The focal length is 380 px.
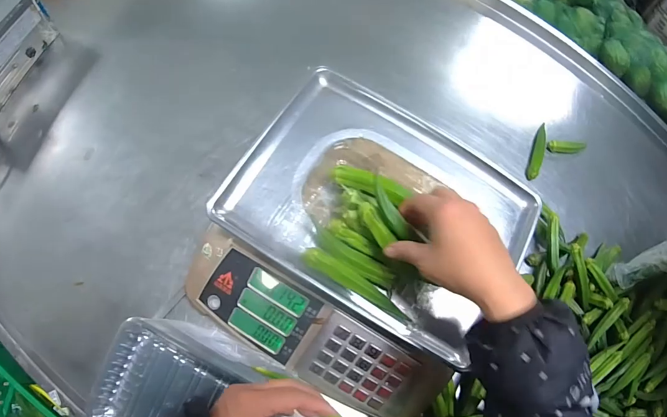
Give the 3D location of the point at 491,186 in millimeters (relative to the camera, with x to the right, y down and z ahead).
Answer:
(195, -30, 446)

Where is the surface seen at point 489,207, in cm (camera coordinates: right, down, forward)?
(19.4, -0.4, 44.7)

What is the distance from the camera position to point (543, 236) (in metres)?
0.55

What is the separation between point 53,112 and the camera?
1.896ft

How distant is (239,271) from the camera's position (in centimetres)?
43.2

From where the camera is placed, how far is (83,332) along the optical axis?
1.476 feet

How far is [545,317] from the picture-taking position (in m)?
0.23

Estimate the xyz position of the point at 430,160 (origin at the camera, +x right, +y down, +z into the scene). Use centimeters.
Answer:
(11.8, -5.9, 45.2)

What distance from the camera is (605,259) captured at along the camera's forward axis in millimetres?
541

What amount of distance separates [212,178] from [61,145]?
31.8cm

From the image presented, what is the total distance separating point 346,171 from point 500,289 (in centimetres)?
20.3

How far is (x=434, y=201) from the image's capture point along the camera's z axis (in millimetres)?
318

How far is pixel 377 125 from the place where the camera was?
0.46 m

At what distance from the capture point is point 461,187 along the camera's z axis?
446mm
